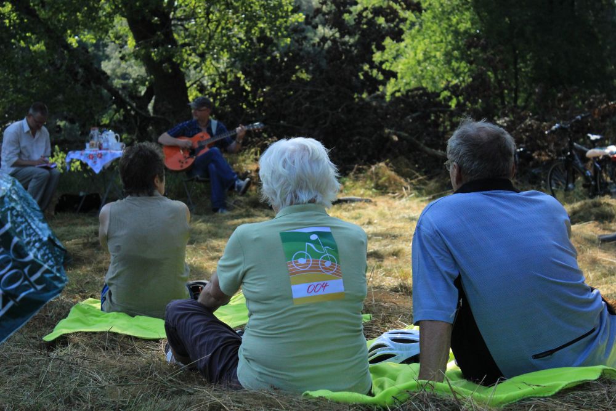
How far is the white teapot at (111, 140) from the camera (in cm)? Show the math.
Edges: (101, 143), (121, 143)
Real size ≈ 25.7 cm
Apparent size = 121 - 101 = 20 px
Focal length ≈ 720 px
Distance = focal length * real size / apparent size = 720 * 25.7 / 20 = 925.2 cm
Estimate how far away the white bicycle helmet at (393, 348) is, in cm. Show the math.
Edges: (368, 347), (419, 347)
Real size ≈ 23.4 cm
Apparent size = 419 - 368 = 51 px
Distance = focal length * real size / apparent size = 720 * 23.4 / 51 = 330.4 cm
